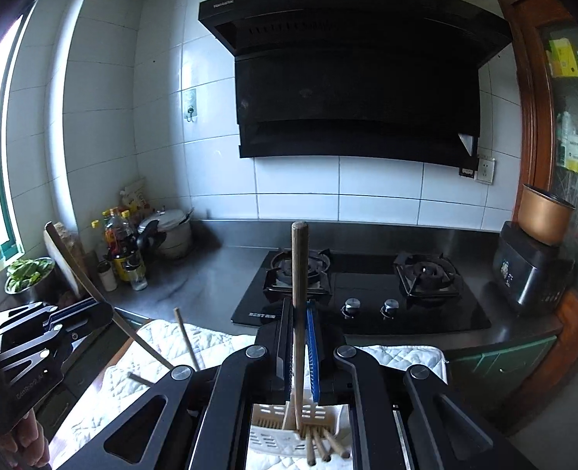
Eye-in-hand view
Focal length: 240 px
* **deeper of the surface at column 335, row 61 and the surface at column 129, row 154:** the surface at column 129, row 154
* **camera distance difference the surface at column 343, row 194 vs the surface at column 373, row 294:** 21.7 centimetres
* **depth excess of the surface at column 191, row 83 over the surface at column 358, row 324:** 25.2 centimetres
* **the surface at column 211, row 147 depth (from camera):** 91.4 centimetres
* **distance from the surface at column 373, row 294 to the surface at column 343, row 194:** 40.0 centimetres
